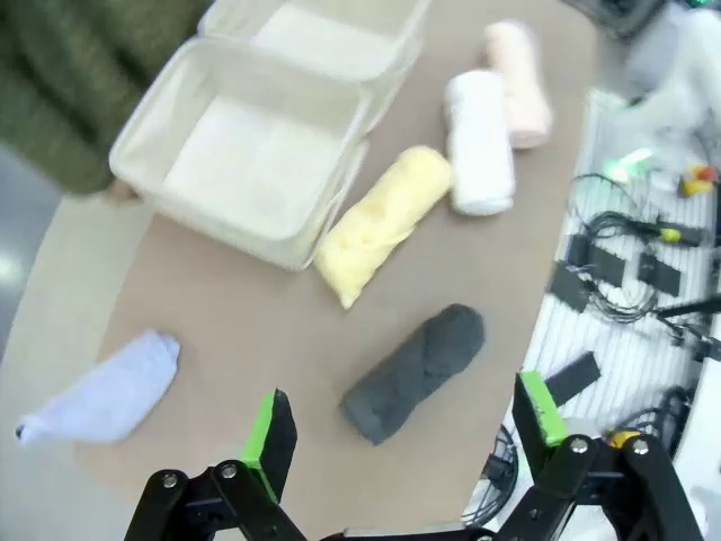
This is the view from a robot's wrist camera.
the dark grey roll at x=439, y=349 camera distance - 47.9cm
length estimate for the dark grey roll at x=439, y=349 - 20.3cm
